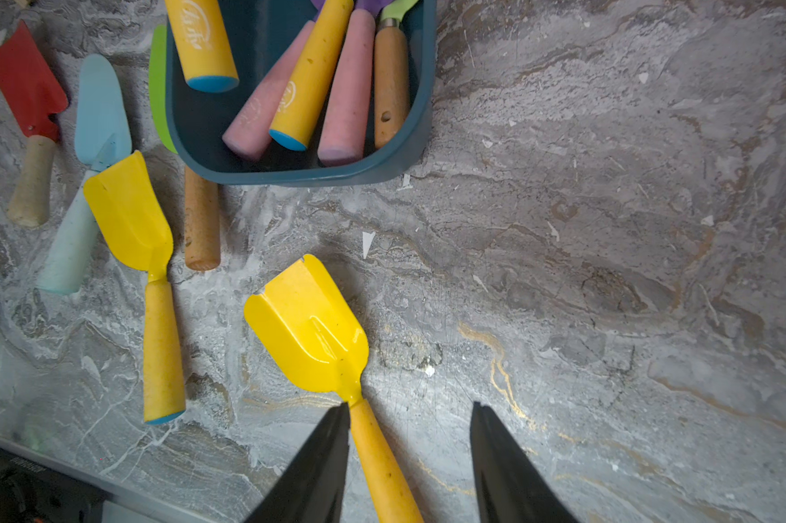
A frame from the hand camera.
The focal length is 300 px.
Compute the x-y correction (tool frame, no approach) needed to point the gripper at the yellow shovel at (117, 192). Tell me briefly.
That's 250 mm left and 16 mm up.
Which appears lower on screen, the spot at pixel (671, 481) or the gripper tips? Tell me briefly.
In the image, the spot at pixel (671, 481) appears lower than the gripper tips.
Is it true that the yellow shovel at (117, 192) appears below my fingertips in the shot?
No.
